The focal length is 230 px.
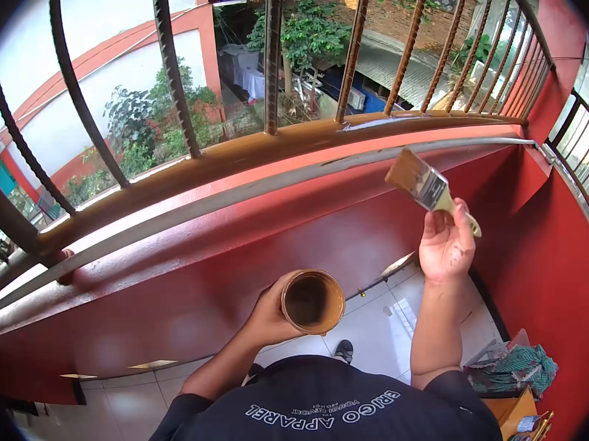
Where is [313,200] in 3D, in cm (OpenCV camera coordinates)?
(2.7, -2.9, 32.8)

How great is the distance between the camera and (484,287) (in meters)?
1.24

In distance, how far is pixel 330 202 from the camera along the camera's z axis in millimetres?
330

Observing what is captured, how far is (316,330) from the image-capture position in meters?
0.27

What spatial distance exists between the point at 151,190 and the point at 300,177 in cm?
19.9

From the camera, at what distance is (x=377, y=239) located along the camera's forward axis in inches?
63.32

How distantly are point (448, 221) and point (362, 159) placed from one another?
0.17 m

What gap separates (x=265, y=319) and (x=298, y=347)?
1.17 m

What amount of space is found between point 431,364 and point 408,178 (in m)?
0.32

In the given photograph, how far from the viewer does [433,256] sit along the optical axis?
0.29m

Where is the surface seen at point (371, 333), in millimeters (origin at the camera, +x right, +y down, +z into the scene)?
(517, 759, 1323)

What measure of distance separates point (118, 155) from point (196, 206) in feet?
19.85

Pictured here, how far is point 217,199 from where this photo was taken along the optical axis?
0.923ft

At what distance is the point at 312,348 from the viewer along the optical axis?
125.0 cm

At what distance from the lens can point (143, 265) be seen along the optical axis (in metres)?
0.26

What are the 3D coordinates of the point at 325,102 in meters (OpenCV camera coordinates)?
(0.921, -3.540, 6.069)

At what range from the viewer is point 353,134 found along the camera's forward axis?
0.977 feet
